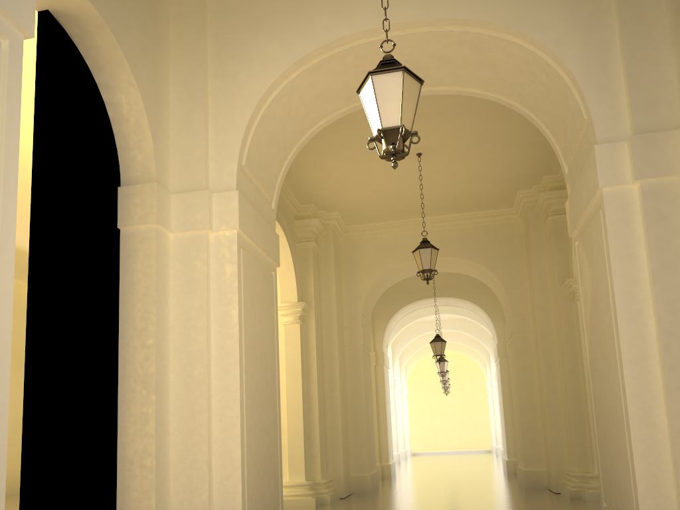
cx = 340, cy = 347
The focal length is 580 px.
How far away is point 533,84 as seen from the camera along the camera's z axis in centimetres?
642

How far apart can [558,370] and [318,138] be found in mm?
6870

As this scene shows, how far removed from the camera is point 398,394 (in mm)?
31351

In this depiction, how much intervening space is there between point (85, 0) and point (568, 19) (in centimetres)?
448

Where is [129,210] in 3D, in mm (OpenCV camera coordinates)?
(-2124, -1386, 5858)

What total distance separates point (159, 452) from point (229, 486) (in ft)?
2.48

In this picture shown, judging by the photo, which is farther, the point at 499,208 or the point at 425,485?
the point at 425,485

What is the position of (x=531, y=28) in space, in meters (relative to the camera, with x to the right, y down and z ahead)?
(1.90, -3.17, 5.78)

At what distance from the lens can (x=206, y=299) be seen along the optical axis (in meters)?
5.94

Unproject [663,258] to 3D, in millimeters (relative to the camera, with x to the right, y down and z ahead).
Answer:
(2861, -789, 5151)

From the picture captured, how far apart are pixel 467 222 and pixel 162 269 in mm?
9877

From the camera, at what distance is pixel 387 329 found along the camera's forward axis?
19160 mm

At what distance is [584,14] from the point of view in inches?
224

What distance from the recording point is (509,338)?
1435 cm

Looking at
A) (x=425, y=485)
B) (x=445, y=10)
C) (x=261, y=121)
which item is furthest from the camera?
(x=425, y=485)

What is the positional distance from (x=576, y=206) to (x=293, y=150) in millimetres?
3543

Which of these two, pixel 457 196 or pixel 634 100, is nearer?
pixel 634 100

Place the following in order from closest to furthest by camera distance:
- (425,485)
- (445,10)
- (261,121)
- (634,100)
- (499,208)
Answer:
(634,100) < (445,10) < (261,121) < (499,208) < (425,485)

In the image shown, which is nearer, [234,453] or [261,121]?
[234,453]

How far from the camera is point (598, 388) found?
6095 mm

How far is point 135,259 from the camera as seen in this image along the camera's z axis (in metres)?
5.82

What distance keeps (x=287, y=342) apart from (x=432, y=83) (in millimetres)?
6625

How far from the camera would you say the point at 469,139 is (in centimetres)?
1053
